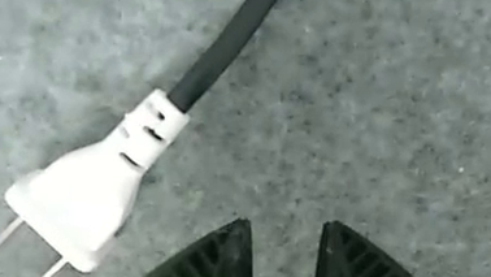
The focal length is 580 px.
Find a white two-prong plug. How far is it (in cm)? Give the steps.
Location: (74, 202)
Opposite edges: (42, 237), (178, 109)
Apparent size = √((178 − 42)² + (237 − 109)²) = 187 px
Actual size ≈ 3.8 cm
Depth = focal length × actual size / apparent size = 580 × 3.8 / 187 = 11.8 cm
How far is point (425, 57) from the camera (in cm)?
13.0
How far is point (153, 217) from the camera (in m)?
0.135
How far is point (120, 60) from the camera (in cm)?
13.0
